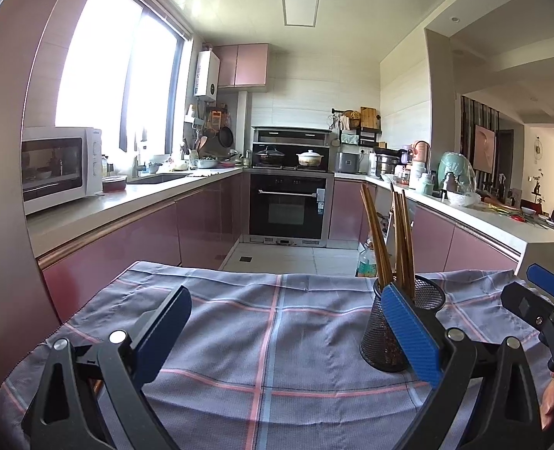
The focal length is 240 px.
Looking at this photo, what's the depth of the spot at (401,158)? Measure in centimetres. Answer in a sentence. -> The z-distance from the camera to the spot at (401,158) is 178.7 cm.
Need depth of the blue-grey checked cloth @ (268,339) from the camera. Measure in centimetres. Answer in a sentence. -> From the viewpoint of this photo, the blue-grey checked cloth @ (268,339) is 28.2 cm away.
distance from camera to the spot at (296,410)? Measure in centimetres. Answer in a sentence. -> The spot at (296,410) sits 18.2 cm from the camera.
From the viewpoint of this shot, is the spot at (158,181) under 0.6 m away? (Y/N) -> N
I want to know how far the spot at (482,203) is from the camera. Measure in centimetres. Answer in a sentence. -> Measured from the camera, the spot at (482,203) is 106.7 cm away.
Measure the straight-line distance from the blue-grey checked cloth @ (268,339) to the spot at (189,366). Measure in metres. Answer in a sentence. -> The blue-grey checked cloth @ (268,339) and the spot at (189,366) are 0.108 m apart.
